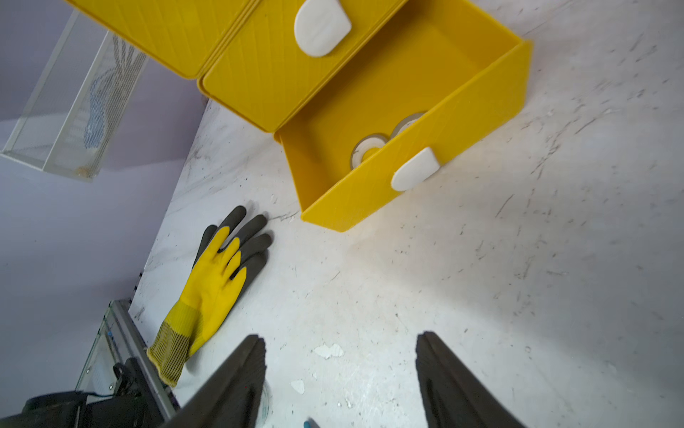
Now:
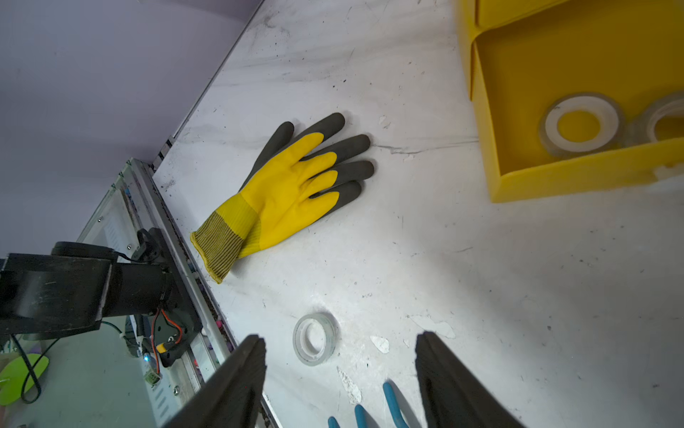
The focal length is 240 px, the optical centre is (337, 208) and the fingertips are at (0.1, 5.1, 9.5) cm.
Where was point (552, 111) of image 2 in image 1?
[353, 155]
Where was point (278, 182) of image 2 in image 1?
[205, 277]
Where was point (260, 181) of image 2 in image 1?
[192, 282]
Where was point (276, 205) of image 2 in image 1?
[210, 296]
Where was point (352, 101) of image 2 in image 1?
[253, 192]
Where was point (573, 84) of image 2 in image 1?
[361, 133]
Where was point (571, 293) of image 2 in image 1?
[402, 280]
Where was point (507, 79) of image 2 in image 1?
[329, 142]
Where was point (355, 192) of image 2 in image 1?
[260, 262]
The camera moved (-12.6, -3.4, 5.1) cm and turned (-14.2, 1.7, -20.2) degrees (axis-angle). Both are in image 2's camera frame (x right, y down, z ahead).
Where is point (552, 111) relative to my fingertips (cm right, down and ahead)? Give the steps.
Match in image 1: (353, 155)
Lens distortion: small
Corrected for the turn = (353, 155) rotated by (14.2, -1.7, 20.2) degrees = (377, 98)
Shift in x = 377 - 552 = -175 px
Pixels from centre = 377 - 337 = 40 px
Depth = (focal length · move right - pixels from centre · move ahead) / shift = (240 · (-12.6) - 40 · 5.1) / (-175) = (-3024 - 204) / (-175) = -3228 / (-175) = 18.4 cm
Right of the camera ≈ 16.5 cm
Down from the camera ≈ -7.0 cm
Offset = (right, down, depth) - fingertips = (16.5, -7.0, 18.4) - (0.1, 5.1, 9.5) = (16.4, -12.1, 8.9) cm
Between the fingers? no
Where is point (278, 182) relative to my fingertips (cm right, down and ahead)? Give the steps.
Match in image 1: (205, 277)
Lens distortion: small
Corrected for the turn = (205, 277) rotated by (14.2, -1.7, 20.2) degrees = (192, 167)
Shift in x = 192 - 278 = -86 px
Pixels from centre = 192 - 337 = -145 px
Depth = (focal length · move right - pixels from centre · move ahead) / shift = (240 · (-12.6) - (-145) · 5.1) / (-86) = (-3024 - (-739.5)) / (-86) = -2284.5 / (-86) = 26.6 cm
Right of the camera ≈ -6.6 cm
Down from the camera ≈ -2.7 cm
Offset = (right, down, depth) - fingertips = (-6.6, -2.7, 26.6) - (0.1, 5.1, 9.5) = (-6.7, -7.8, 17.1) cm
Between the fingers? no
